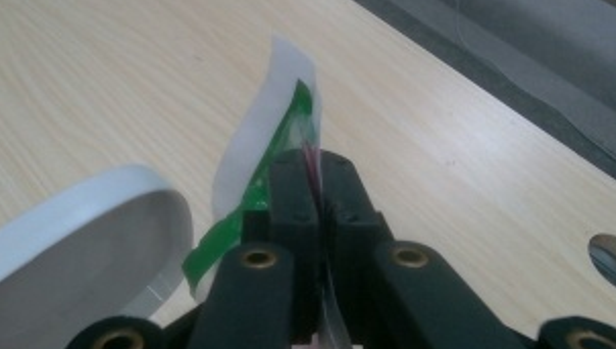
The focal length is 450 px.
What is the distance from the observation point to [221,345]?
5.3cm

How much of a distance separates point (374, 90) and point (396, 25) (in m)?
1.216

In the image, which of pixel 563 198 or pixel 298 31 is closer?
pixel 563 198

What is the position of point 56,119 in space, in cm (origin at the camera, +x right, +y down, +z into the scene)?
(-19.1, -4.2, 31.7)

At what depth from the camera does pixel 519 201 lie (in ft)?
1.237

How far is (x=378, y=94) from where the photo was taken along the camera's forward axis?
0.413 m

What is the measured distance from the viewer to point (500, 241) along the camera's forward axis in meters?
0.350

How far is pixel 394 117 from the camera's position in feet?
1.317

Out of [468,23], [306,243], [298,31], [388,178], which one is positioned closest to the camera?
[306,243]

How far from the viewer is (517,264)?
0.341m

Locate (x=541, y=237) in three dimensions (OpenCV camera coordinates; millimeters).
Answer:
(178, 48, 361)

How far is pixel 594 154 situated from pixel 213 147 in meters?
1.396

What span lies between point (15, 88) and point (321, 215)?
0.338m

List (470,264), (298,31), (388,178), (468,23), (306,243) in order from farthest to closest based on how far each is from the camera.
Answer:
(468,23) → (298,31) → (388,178) → (470,264) → (306,243)

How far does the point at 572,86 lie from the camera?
1.559m

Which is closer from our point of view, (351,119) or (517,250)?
(517,250)

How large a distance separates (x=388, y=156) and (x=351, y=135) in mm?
34

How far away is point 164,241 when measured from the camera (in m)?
0.145

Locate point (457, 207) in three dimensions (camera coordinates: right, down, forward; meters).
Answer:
(0.116, 0.025, 0.359)

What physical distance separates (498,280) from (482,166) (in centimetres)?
10.3

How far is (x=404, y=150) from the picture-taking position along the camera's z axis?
38.1 cm

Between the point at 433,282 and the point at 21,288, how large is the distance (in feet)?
0.307

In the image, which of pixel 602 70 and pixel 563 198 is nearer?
pixel 563 198
